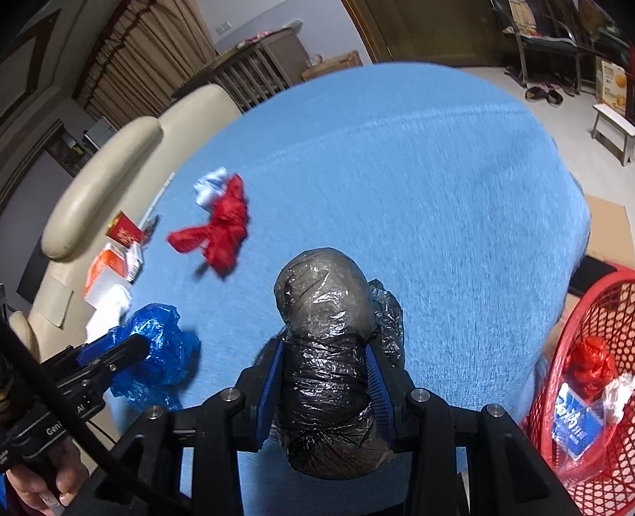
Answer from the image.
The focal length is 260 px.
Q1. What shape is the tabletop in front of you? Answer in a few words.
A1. Rounded, like an oval

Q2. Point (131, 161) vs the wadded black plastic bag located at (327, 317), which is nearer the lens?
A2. wadded black plastic bag located at (327, 317)

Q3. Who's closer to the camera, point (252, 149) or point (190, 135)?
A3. point (252, 149)

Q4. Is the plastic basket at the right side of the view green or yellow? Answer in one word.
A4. Red

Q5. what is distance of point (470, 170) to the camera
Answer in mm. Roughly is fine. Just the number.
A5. 191

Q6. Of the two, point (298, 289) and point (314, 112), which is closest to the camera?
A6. point (298, 289)

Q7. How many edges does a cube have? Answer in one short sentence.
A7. A cube has twelve edges.

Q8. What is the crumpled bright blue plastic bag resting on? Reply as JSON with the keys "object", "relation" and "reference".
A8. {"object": "crumpled bright blue plastic bag", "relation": "on", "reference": "table with a blue cloth"}

